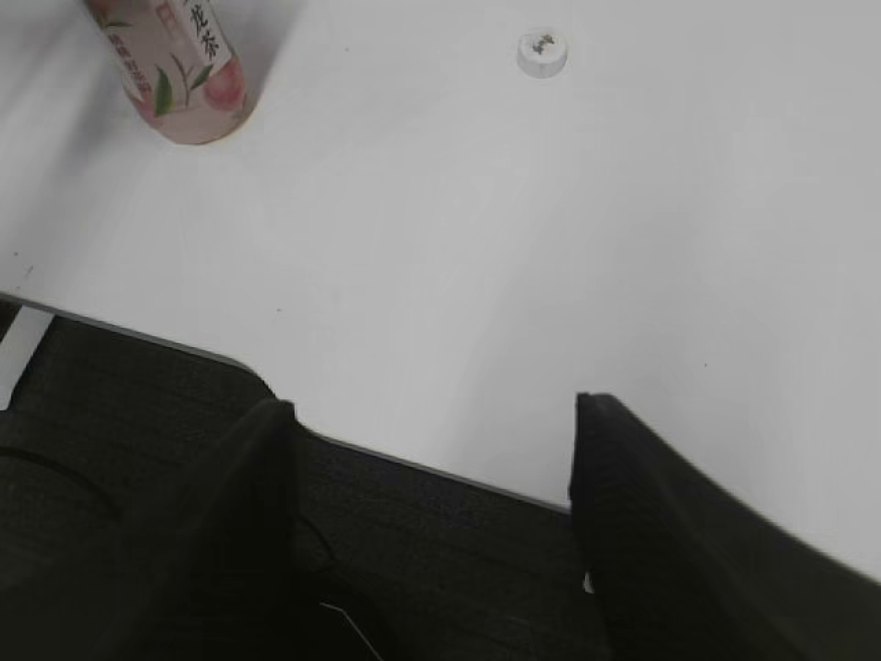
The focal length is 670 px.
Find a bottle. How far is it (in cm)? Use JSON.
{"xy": [179, 65], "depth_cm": 34.0}
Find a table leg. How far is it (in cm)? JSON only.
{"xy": [19, 343], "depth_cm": 120.8}
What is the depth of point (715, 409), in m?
0.33
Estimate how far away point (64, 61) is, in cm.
42.6
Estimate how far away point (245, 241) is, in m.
0.37
